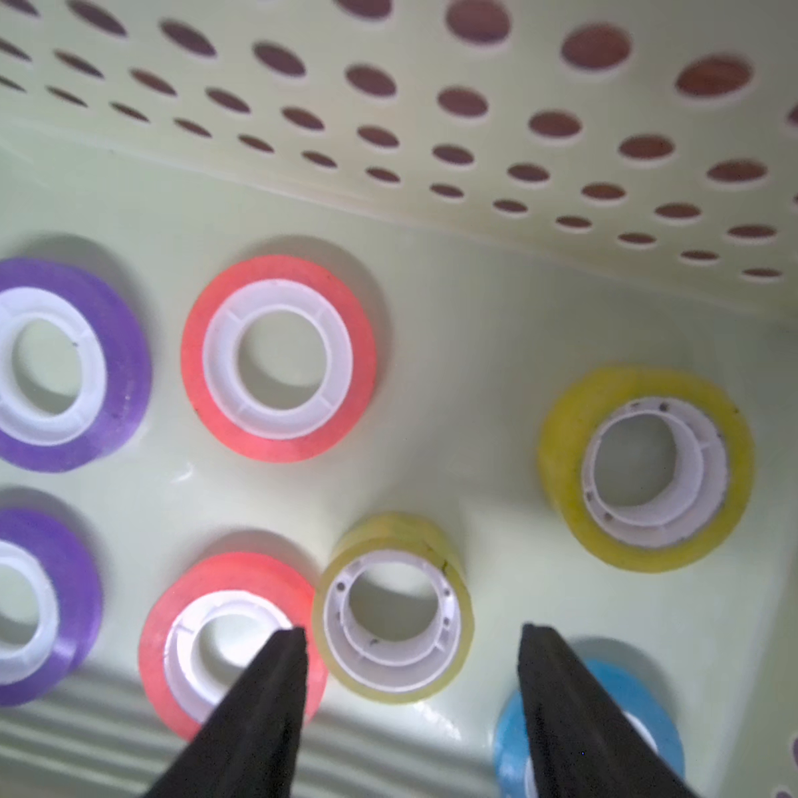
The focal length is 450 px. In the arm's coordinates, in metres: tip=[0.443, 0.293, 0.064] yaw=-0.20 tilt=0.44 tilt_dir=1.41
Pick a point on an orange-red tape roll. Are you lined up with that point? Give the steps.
Orange-red tape roll: pixel (238, 583)
Where the gripper would land: (411, 577)
Error right in the picture ≈ -0.052 m
Error up in the picture ≈ -0.001 m
Picture right, in the arm's axes = (cos(yaw), sin(yaw)) = (cos(-0.20), sin(-0.20)) = (0.980, -0.199)
Picture up, in the arm's axes = (-sin(yaw), cos(yaw)) = (0.199, 0.980)
Move = error right · picture right + error up · picture up = -0.052 · (0.980, -0.199) + (-0.001) · (0.199, 0.980) = (-0.051, 0.009) m
New position = tip + move = (0.443, 0.293) + (-0.051, 0.009) = (0.392, 0.302) m
Distance to move = √((-0.051)² + 0.009²) = 0.052 m
Lined up (within 0.02 m)? 0.052 ≥ 0.02, so no
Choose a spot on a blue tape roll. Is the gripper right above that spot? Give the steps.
Blue tape roll: pixel (513, 746)
Where the gripper would land: (411, 577)
Error right in the picture ≈ 0.031 m
Error up in the picture ≈ -0.046 m
Picture right, in the arm's axes = (cos(yaw), sin(yaw)) = (cos(-0.20), sin(-0.20)) = (0.980, -0.199)
Picture up, in the arm's axes = (-sin(yaw), cos(yaw)) = (0.199, 0.980)
Move = error right · picture right + error up · picture up = 0.031 · (0.980, -0.199) + (-0.046) · (0.199, 0.980) = (0.021, -0.051) m
New position = tip + move = (0.443, 0.293) + (0.021, -0.051) = (0.464, 0.242) m
Distance to move = √(0.021² + (-0.051)²) = 0.055 m
Lined up (within 0.02 m)? 0.055 ≥ 0.02, so no
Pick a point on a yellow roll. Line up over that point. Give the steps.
Yellow roll: pixel (615, 389)
Where the gripper would land: (411, 577)
Error right in the picture ≈ 0.052 m
Error up in the picture ≈ 0.054 m
Picture right, in the arm's axes = (cos(yaw), sin(yaw)) = (cos(-0.20), sin(-0.20)) = (0.980, -0.199)
Picture up, in the arm's axes = (-sin(yaw), cos(yaw)) = (0.199, 0.980)
Move = error right · picture right + error up · picture up = 0.052 · (0.980, -0.199) + 0.054 · (0.199, 0.980) = (0.062, 0.043) m
New position = tip + move = (0.443, 0.293) + (0.062, 0.043) = (0.505, 0.336) m
Distance to move = √(0.062² + 0.043²) = 0.075 m
Lined up to begin with (within 0.02 m)? 0.075 ≥ 0.02, so no
